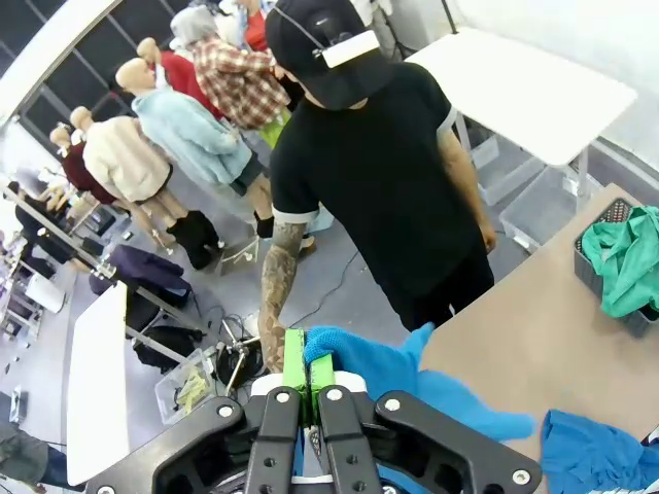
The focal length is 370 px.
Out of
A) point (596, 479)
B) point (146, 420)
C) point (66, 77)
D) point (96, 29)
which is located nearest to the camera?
point (596, 479)

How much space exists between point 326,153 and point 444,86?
1.082 m

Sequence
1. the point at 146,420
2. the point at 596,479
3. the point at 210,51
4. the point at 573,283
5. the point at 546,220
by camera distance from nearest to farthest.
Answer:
the point at 596,479
the point at 573,283
the point at 210,51
the point at 546,220
the point at 146,420

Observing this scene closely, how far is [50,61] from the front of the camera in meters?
3.372

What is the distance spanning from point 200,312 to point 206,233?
675 millimetres

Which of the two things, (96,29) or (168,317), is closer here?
(168,317)

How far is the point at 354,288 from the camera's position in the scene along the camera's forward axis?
2276 mm

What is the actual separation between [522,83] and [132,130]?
252.2 centimetres

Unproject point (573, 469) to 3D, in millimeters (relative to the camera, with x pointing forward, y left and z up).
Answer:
(540, -492, -446)

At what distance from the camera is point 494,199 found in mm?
2128

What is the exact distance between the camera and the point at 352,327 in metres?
2.117

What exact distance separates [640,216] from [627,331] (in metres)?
0.297

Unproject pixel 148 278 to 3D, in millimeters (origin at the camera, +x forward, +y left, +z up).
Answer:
(2658, 1400, -226)

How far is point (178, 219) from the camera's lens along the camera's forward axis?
115.96 inches

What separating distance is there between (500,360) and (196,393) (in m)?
2.012

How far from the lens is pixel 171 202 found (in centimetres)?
287.1

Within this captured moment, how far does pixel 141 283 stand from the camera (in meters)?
2.661

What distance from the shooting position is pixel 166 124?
1.613 m

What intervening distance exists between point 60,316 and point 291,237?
5.678m

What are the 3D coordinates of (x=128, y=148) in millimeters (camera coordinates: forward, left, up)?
(2379, 1466, 731)

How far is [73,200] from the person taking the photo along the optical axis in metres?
4.286

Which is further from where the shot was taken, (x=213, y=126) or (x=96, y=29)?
(x=96, y=29)

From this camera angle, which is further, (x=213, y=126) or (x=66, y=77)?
(x=66, y=77)
